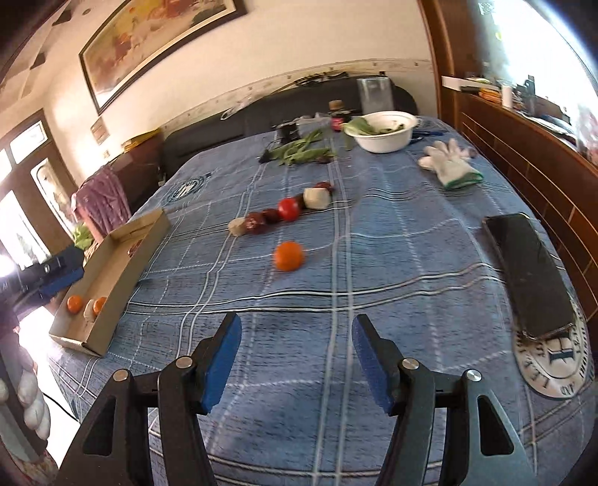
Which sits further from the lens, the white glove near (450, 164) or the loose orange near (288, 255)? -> It would be the white glove.
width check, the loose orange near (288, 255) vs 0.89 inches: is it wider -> Yep
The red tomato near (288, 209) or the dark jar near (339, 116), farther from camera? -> Farther: the dark jar
